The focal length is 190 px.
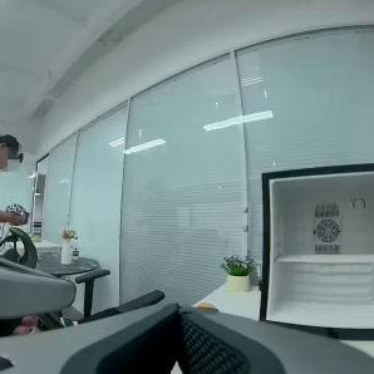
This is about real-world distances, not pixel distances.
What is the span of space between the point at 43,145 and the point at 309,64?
4384 mm

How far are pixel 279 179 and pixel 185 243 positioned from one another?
0.859 meters

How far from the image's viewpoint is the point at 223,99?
1273mm

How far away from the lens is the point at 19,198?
3.117 m

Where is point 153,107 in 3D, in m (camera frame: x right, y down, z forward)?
(-0.292, -0.722, 1.646)

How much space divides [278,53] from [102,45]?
8.065 feet

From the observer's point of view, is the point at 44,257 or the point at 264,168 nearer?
the point at 264,168

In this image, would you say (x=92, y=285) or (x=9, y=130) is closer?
(x=92, y=285)

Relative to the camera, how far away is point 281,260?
0.511m

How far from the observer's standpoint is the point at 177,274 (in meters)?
1.217

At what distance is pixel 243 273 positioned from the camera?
0.876 meters

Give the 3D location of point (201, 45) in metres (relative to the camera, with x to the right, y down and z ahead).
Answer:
(0.136, -1.239, 1.485)

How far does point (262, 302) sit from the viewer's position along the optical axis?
18.61 inches

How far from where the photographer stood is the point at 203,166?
1265 mm

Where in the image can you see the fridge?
[340, 250]

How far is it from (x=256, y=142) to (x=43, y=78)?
3.633 meters

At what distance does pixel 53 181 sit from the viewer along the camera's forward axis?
8.895 feet

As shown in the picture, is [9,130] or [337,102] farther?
[9,130]
